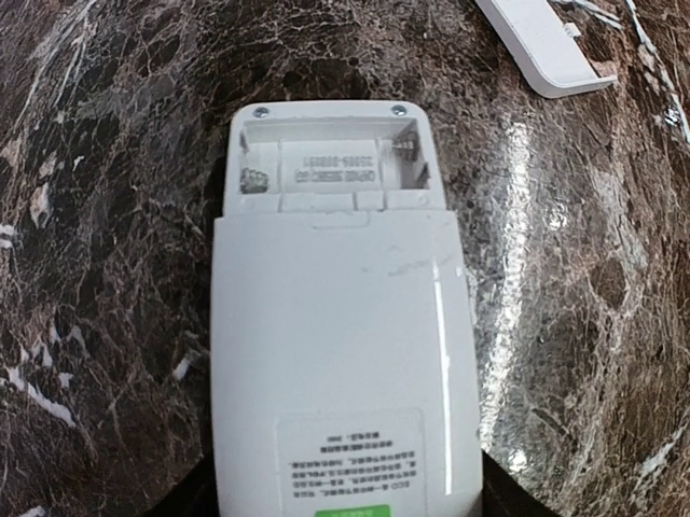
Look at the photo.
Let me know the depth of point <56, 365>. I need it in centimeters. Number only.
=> 9.9
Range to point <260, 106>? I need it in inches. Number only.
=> 3.6
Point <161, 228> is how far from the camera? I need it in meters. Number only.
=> 0.103
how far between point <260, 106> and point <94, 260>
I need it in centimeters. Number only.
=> 7.2
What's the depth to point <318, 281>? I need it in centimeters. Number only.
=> 7.2
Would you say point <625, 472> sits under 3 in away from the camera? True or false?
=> False.
